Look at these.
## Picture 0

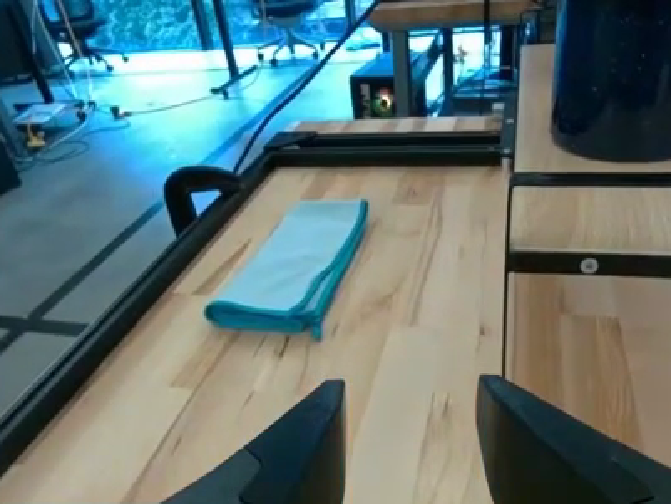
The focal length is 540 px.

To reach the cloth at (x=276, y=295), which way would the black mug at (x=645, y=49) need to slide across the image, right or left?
left
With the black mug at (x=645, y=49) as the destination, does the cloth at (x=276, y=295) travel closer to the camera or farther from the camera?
closer
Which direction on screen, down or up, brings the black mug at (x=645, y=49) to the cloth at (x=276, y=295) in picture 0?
down
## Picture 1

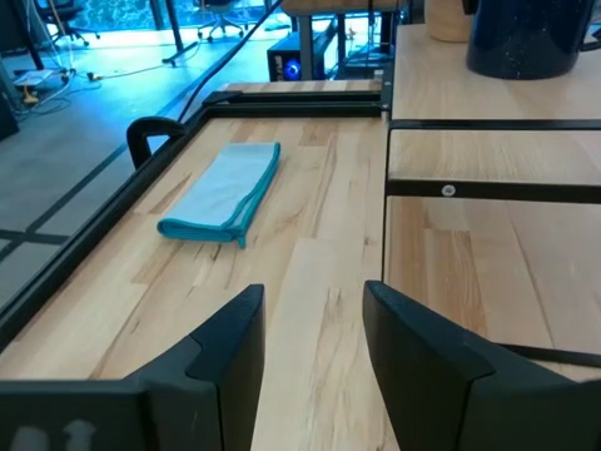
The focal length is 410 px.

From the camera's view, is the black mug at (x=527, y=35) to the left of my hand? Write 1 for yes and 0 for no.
0
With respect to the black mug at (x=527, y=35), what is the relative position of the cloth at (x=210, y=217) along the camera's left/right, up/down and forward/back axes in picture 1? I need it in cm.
left 27.6 cm, down 14.3 cm, forward 13.2 cm
